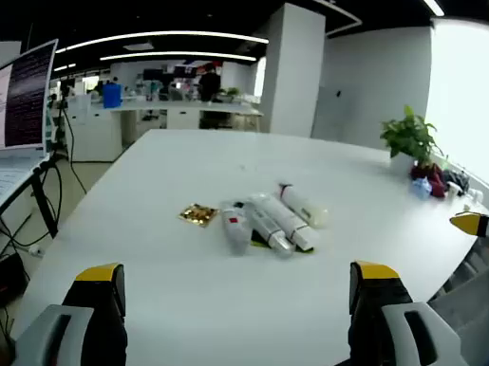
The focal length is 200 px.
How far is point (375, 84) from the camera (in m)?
2.023
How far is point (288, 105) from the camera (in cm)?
269.8
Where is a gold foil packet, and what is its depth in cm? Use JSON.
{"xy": [197, 214], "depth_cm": 40.2}
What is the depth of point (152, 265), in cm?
26.8
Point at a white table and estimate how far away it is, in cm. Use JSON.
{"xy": [194, 317], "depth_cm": 20.3}
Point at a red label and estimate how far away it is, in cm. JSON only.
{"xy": [233, 220], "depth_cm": 35.1}
